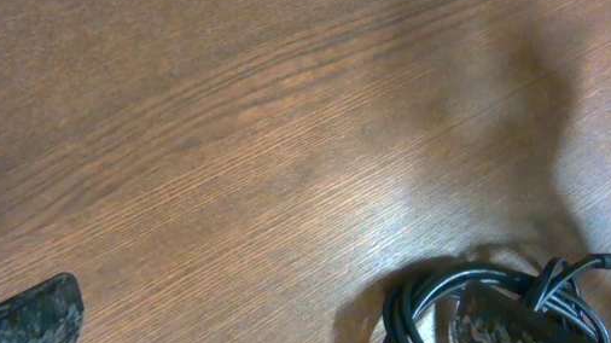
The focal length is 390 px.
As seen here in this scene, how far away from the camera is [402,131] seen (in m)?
0.28

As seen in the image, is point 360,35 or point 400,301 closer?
point 400,301

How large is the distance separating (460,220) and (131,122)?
0.761 ft

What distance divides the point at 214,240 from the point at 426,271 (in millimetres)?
145

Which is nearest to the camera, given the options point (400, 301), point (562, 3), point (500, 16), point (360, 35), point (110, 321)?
point (110, 321)

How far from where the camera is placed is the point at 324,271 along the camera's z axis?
253 mm

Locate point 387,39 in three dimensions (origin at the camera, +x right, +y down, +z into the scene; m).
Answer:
(0.059, -0.096, 0.288)

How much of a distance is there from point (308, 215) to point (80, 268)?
137mm

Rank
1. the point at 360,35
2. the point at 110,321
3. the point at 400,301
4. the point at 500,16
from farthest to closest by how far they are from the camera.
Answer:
the point at 500,16
the point at 360,35
the point at 400,301
the point at 110,321

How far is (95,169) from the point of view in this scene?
0.716 feet

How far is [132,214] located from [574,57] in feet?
1.20

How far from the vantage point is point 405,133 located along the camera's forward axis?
11.13 inches

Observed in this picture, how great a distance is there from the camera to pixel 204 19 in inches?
9.77

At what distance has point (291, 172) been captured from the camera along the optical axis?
0.25m

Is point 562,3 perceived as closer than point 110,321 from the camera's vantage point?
No

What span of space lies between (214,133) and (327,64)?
0.09 m

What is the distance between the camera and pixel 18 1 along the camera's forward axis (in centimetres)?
21.5

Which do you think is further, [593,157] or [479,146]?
[593,157]

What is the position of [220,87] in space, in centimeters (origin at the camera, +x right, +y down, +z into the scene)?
(-5.5, -5.4, 24.6)

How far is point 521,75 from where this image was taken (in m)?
0.32

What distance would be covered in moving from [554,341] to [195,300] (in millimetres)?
196

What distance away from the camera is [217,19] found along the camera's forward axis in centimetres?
25.1

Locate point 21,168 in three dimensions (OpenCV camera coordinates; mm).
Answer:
(-159, -2, 206)
